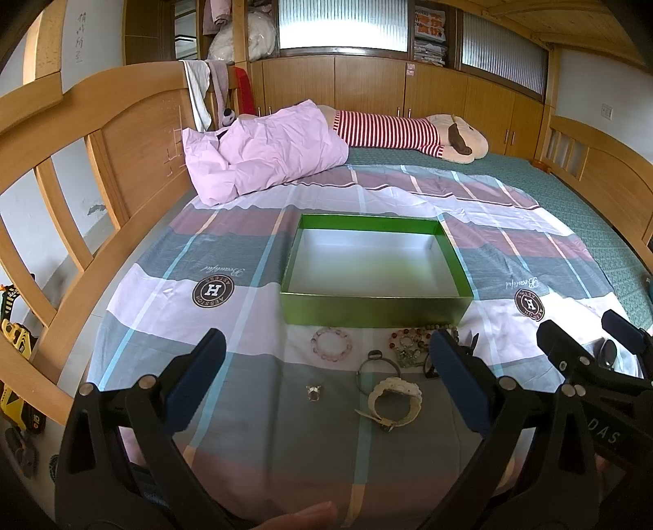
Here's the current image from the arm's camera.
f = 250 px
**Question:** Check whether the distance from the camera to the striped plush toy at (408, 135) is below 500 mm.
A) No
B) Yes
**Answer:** A)

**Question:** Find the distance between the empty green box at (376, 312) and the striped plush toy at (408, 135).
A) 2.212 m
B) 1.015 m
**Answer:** B)

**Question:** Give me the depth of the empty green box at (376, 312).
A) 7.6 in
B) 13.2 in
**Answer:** B)

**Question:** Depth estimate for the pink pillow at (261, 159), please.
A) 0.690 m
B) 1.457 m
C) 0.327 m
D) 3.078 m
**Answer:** A)

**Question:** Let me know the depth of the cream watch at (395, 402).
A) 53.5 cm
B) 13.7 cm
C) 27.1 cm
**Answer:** C)

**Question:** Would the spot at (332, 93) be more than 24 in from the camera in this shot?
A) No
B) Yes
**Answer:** B)

